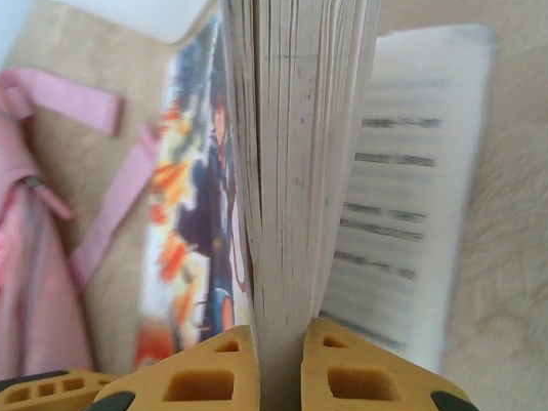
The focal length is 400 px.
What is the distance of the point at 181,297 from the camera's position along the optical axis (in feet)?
0.656

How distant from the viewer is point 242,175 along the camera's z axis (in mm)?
69

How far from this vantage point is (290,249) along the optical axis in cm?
7.5

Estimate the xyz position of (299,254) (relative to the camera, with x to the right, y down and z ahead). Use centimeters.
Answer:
(0.5, 0.9, 7.6)

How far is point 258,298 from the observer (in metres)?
0.075

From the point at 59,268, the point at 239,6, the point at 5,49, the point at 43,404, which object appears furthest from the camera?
the point at 5,49

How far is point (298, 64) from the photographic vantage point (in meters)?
0.065

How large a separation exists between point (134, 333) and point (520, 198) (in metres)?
0.203

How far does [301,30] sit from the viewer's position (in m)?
0.064

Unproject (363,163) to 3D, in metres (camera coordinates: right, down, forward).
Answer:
(0.031, -0.015, 0.139)

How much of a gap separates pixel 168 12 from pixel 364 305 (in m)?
0.153

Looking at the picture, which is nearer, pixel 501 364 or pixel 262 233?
pixel 262 233

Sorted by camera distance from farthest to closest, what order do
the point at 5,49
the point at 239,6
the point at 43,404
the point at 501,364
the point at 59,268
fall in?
the point at 5,49
the point at 59,268
the point at 43,404
the point at 501,364
the point at 239,6

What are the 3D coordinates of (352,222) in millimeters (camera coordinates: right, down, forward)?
(28, 6, 141)

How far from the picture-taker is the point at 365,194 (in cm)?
13.8

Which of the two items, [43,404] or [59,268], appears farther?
[59,268]

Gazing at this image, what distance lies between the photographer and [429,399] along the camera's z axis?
0.202ft

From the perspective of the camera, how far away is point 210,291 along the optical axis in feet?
0.608

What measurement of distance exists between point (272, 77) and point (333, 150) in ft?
0.058

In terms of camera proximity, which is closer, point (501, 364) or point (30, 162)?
point (501, 364)

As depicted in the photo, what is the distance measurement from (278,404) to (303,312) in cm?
1.9

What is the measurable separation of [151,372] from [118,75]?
226 millimetres

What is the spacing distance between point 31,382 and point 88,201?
11.7 cm
